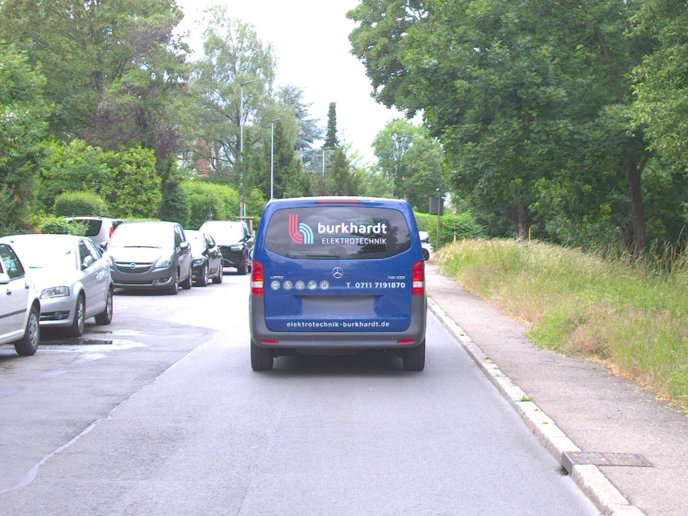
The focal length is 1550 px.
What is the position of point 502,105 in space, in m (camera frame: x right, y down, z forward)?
(3.56, -3.42, 34.96)

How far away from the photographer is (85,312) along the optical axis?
21.5 m

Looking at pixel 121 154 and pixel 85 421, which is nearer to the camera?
pixel 85 421

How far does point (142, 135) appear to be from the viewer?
207 feet

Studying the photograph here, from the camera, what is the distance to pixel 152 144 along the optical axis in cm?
6275

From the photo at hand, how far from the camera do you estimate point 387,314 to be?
15.4m

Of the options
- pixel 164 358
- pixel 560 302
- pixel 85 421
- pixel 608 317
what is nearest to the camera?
pixel 85 421

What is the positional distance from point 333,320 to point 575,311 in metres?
6.03

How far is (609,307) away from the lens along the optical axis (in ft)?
65.6

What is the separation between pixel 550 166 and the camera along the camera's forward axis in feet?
127

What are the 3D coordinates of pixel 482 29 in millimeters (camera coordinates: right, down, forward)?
(3050, -4999, 34095)

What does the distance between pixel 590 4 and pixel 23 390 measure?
2401 cm

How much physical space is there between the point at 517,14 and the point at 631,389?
20.7 metres

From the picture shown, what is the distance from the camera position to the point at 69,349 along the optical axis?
1921 centimetres

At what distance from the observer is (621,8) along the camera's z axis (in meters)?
34.2

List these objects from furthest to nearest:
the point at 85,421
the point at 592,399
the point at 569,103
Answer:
the point at 569,103
the point at 592,399
the point at 85,421

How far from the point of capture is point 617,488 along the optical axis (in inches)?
345

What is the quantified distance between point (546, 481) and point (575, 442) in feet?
4.05

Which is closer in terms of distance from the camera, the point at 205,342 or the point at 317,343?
the point at 317,343

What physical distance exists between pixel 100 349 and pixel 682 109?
7.81m

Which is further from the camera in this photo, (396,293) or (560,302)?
(560,302)

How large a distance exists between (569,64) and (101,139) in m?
32.3

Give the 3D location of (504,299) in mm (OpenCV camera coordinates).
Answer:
(3237, 833, 31182)
